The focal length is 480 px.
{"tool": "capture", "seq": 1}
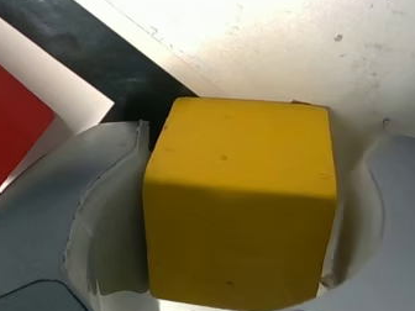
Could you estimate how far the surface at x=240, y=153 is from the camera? Estimated at 11 centimeters.
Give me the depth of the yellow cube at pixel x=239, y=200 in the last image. Approximately 10 centimeters.
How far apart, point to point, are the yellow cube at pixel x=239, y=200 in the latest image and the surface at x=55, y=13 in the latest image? Just about 7 centimeters.
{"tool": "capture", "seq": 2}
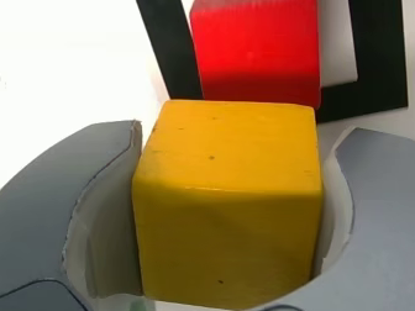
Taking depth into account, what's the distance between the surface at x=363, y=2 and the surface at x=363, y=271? That's roughly 15 centimeters.
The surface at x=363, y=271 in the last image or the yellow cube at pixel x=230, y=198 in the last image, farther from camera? It would be the yellow cube at pixel x=230, y=198 in the last image.
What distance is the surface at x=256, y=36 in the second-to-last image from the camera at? Somewhere near 12 centimeters.
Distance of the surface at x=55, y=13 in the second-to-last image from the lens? About 13 centimeters from the camera.
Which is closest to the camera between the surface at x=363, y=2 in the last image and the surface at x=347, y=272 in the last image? The surface at x=347, y=272 in the last image is closest.
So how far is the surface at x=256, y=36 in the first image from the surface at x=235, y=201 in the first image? Just about 5 centimeters.
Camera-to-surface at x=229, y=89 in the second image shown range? Roughly 17 centimeters.
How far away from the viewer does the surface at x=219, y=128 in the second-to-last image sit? About 12 centimeters from the camera.
